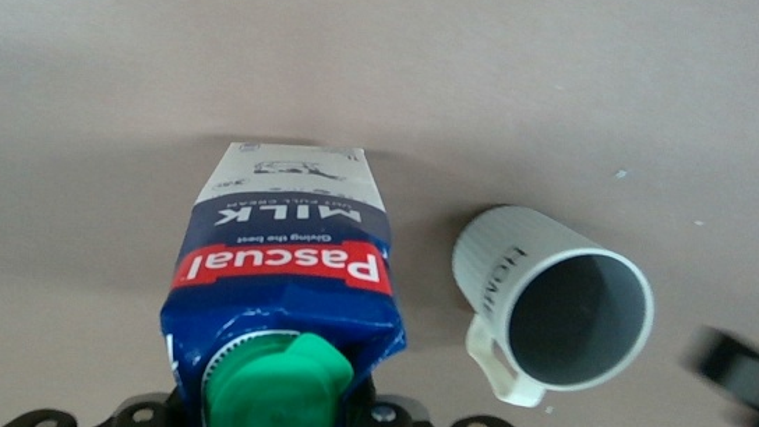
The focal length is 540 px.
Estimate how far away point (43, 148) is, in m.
0.339
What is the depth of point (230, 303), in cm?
12.3
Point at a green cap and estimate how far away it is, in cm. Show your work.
Location: (274, 388)
Endpoints: (205, 406), (336, 406)
Size in the image = 336 - 205 = 131 px
Actual size ≈ 2.9 cm
Distance from the camera = focal length · actual size / size in the image = 540 · 2.9 / 131 = 12.0 cm
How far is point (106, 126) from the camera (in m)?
0.339
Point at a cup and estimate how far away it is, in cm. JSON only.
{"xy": [509, 256], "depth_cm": 29.2}
